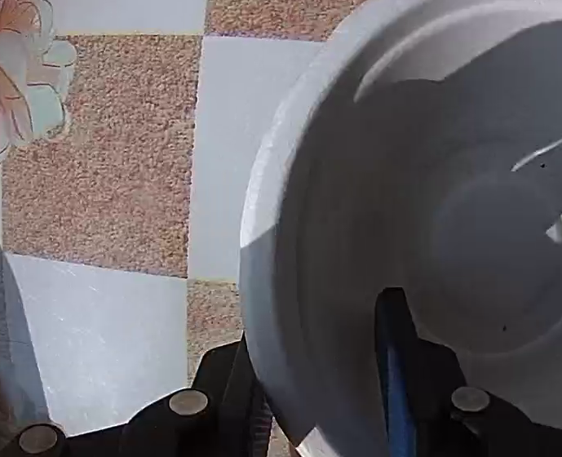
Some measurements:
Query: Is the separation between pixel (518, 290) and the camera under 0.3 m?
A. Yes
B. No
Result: A
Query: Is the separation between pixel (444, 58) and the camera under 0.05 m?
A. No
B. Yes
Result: A
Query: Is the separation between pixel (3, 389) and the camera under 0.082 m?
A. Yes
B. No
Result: B
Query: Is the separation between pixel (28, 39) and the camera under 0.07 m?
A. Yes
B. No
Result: B
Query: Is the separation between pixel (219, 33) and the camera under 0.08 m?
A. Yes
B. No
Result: B
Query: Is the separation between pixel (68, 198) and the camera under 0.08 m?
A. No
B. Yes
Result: A
